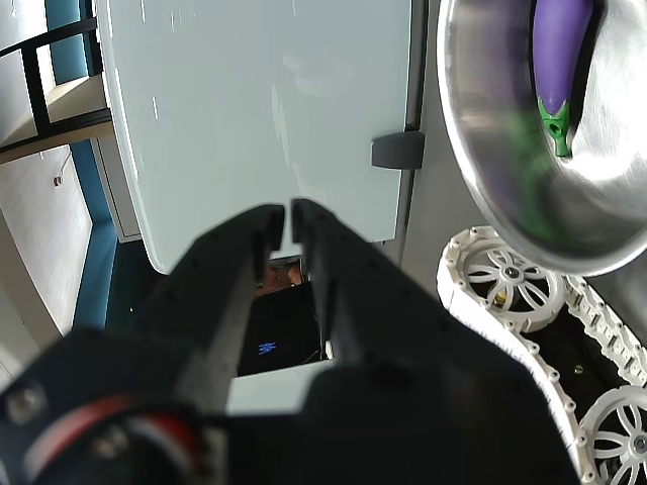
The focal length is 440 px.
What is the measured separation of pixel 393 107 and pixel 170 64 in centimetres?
27.0

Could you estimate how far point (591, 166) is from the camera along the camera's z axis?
10.17 inches

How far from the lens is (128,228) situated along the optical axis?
446.0 cm

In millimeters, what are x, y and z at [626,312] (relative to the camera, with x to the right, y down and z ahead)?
(235, 51, 249)

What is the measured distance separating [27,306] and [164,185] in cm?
337.5

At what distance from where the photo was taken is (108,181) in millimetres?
4163

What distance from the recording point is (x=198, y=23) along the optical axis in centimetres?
40.5

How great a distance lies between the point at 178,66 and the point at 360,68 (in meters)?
0.21

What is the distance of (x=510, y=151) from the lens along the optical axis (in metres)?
0.29

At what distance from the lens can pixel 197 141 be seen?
1.588ft

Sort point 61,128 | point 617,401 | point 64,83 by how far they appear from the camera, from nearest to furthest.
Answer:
1. point 617,401
2. point 61,128
3. point 64,83

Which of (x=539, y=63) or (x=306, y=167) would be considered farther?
(x=306, y=167)

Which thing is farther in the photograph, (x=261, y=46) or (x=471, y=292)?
(x=261, y=46)

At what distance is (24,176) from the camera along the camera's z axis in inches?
120.38

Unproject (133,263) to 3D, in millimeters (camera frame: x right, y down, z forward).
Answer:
(-1891, 189, 4313)

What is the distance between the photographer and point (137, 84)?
42.5 cm

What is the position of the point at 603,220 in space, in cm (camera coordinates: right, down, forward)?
(19.3, -1.6, 23.5)

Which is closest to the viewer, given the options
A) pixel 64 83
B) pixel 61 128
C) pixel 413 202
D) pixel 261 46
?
pixel 261 46

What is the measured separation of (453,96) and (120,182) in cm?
454.3

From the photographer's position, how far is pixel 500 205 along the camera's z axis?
264 millimetres

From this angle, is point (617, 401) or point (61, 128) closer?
point (617, 401)

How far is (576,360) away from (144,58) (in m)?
0.51

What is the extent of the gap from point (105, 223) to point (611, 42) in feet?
16.70
